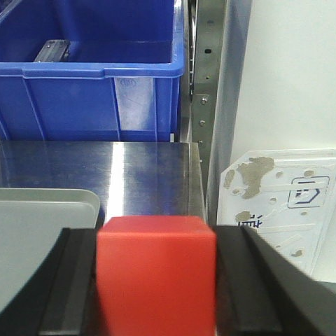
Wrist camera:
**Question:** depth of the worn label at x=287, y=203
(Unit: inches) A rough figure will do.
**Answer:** approximately 37 in

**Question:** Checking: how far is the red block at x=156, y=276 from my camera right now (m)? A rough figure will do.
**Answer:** approximately 0.09 m

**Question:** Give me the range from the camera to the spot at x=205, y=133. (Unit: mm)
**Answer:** approximately 741 mm

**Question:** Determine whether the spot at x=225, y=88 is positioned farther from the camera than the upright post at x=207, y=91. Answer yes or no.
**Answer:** yes

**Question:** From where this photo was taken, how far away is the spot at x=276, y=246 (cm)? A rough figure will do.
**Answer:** approximately 106 cm

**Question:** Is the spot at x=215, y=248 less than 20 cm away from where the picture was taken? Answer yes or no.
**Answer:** yes

